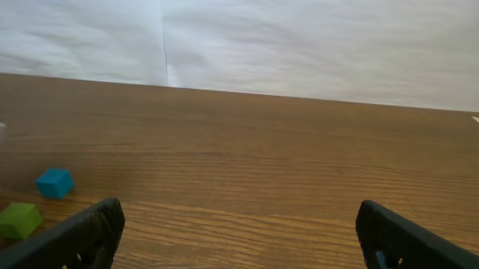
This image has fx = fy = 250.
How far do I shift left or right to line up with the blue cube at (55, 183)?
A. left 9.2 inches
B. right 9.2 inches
A. left 9.2 inches
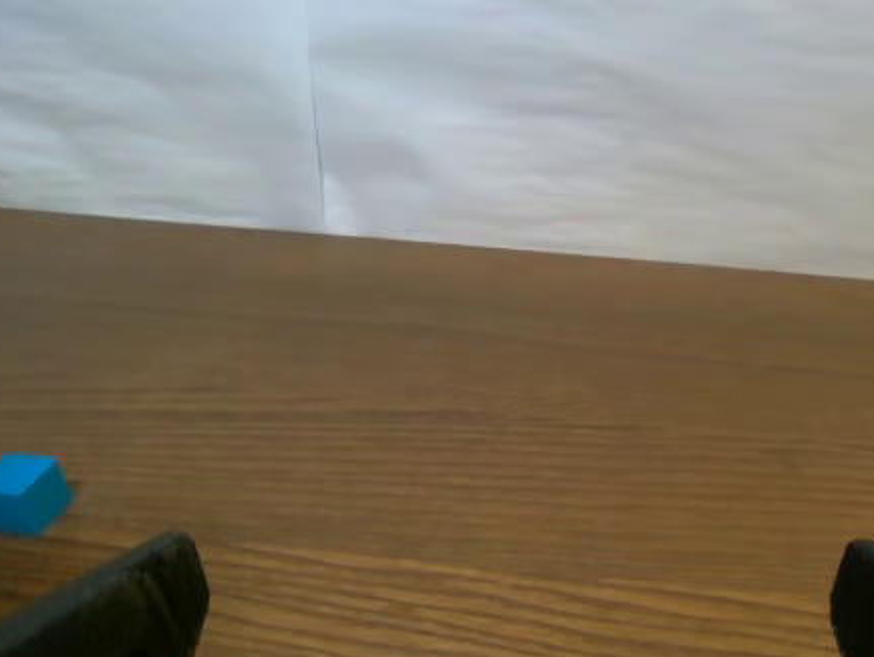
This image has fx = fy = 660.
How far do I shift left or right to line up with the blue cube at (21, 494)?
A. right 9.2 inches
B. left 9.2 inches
B. left 9.2 inches
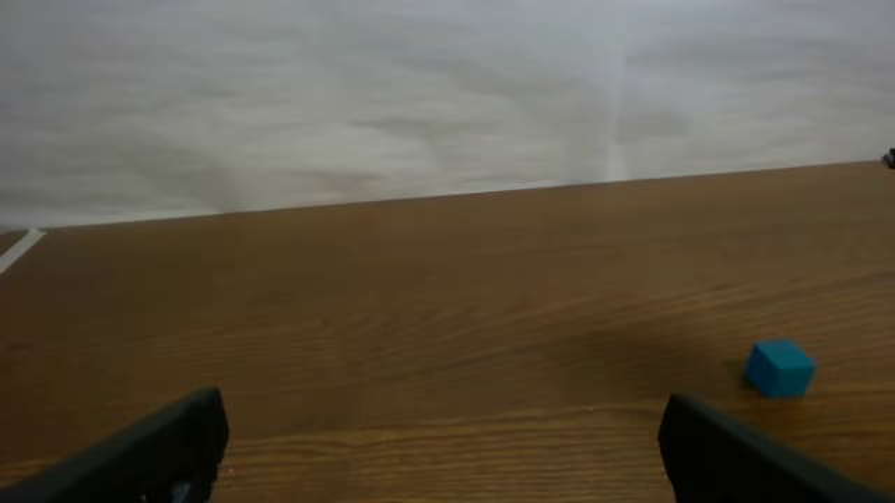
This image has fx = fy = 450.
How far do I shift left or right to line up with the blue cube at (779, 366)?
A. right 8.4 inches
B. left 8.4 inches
A. right 8.4 inches
